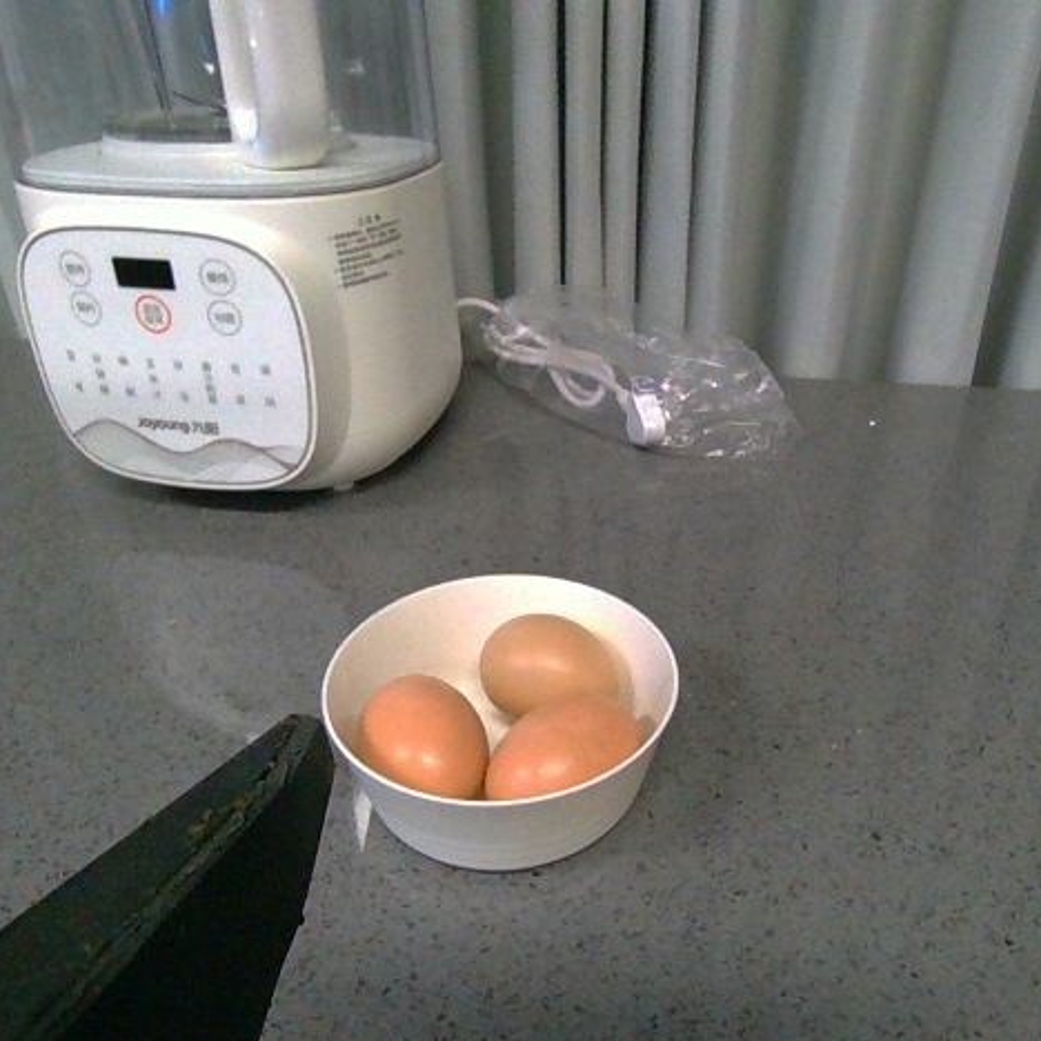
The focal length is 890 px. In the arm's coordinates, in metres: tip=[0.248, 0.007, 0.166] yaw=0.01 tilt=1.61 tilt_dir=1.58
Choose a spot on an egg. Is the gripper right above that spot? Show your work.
Egg: at (419, 735)
Going straight down, the gripper lands: below the image
Offset right in the image ~ -0.069 m
Offset up in the image ~ 0.144 m
Image right, in the arm's axes = (cos(yaw), sin(yaw)) = (cos(0.01), sin(0.01)) = (1.000, 0.010)
Image up, in the arm's axes = (-sin(yaw), cos(yaw)) = (-0.010, 1.000)
Move = offset right * image right + offset up * image up = -0.069 * (1.000, 0.010) + 0.144 * (-0.010, 1.000) = (-0.070, 0.143) m
Goal = tip + move = (0.248, 0.007) + (-0.070, 0.143) = (0.178, 0.150) m
Distance to move = sqrt((-0.070)**2 + 0.143**2) = 0.159 m
Lined up (within 0.02 m)? 0.159 >= 0.02, so no
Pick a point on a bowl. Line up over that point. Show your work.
Bowl: at (430, 632)
Going straight down, the gripper lands: below the image
Offset right in the image ~ -0.077 m
Offset up in the image ~ 0.209 m
Image right, in the arm's axes = (cos(yaw), sin(yaw)) = (cos(0.01), sin(0.01)) = (1.000, 0.010)
Image up, in the arm's axes = (-sin(yaw), cos(yaw)) = (-0.010, 1.000)
Move = offset right * image right + offset up * image up = -0.077 * (1.000, 0.010) + 0.209 * (-0.010, 1.000) = (-0.079, 0.208) m
Goal = tip + move = (0.248, 0.007) + (-0.079, 0.208) = (0.169, 0.215) m
Distance to move = sqrt((-0.079)**2 + 0.208**2) = 0.222 m
Lined up already (within 0.02 m)? 0.222 >= 0.02, so no
